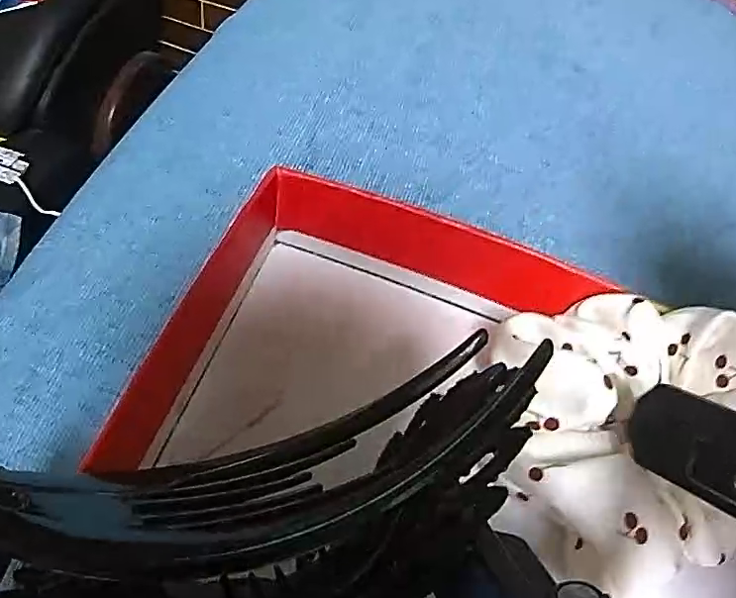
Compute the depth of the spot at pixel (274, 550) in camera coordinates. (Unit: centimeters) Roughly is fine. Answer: 8
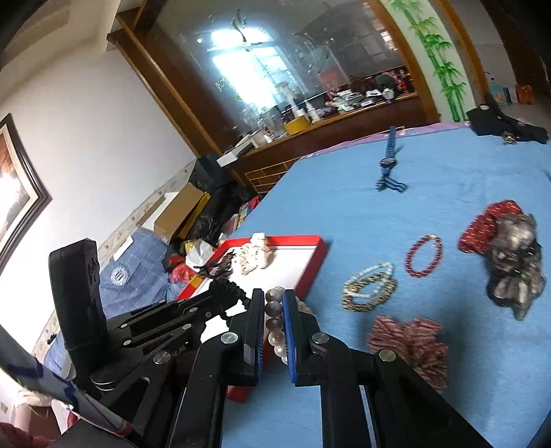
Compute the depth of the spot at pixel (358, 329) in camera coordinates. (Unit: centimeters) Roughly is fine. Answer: 21
